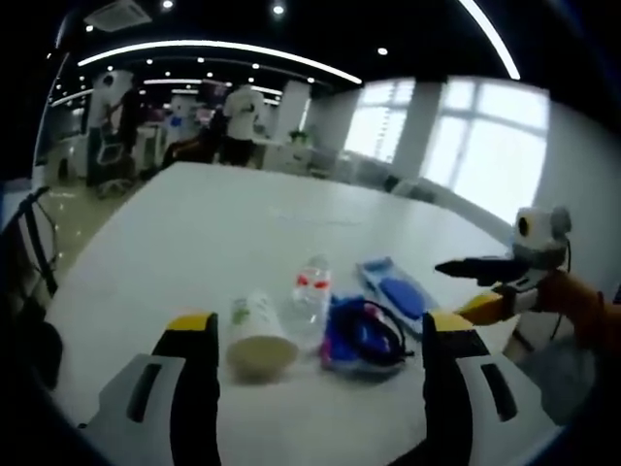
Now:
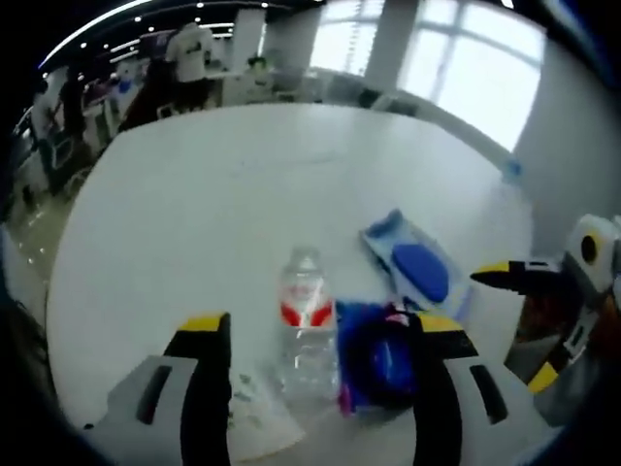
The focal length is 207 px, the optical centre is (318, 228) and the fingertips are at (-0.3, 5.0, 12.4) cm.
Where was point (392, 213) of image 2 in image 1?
[386, 258]
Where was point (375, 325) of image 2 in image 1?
[357, 309]
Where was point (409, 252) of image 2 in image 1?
[395, 284]
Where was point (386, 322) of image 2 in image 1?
[366, 311]
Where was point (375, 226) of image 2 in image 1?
[370, 263]
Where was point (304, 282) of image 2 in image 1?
[311, 276]
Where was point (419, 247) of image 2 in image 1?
[404, 283]
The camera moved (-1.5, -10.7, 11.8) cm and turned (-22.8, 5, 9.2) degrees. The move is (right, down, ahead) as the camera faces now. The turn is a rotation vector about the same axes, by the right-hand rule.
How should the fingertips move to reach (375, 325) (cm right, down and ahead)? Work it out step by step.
Match in image 1: (357, 309)
Lens distortion: significant, but it mostly cancels in the depth
Without the rotation = (357, 309) rotated by (22.8, -5, -9.2) degrees = (342, 217)
Parallax in y = 217 − 325 = -108 px
Pixels from centre = 217 − 228 = -11 px
Depth = (focal length × move down − pixels from centre × move ahead) ÷ parallax = (207 × (-10.7) − (-11) × 11.8) ÷ (-108) = (-2214.9 − (-129.8)) ÷ (-108) = -2085.1 ÷ (-108) = 19.3 cm
Right of the camera ≈ 5.9 cm
Down from the camera ≈ 10.2 cm
From the fingertips = (right, down, depth) − fingertips = (5.9, 10.2, 19.3) − (-0.3, 5.0, 12.4) = (6.2, 5.2, 6.9) cm
Between the fingers? no
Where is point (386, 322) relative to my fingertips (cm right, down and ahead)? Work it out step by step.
Match in image 1: (366, 311)
Lens distortion: significant, but it mostly cancels in the depth
Without the rotation = (366, 311) rotated by (22.8, -5, -9.2) degrees = (350, 218)
Parallax in y = 218 − 322 = -104 px
Pixels from centre = 218 − 228 = -10 px
Depth = (focal length × move down − pixels from centre × move ahead) ÷ parallax = (207 × (-10.7) − (-10) × 11.8) ÷ (-104) = (-2214.9 − (-118)) ÷ (-104) = -2096.9 ÷ (-104) = 20.2 cm
Right of the camera ≈ 7.4 cm
Down from the camera ≈ 10.5 cm
From the fingertips = (right, down, depth) − fingertips = (7.4, 10.5, 20.2) − (-0.3, 5.0, 12.4) = (7.7, 5.5, 7.8) cm
Between the fingers? no
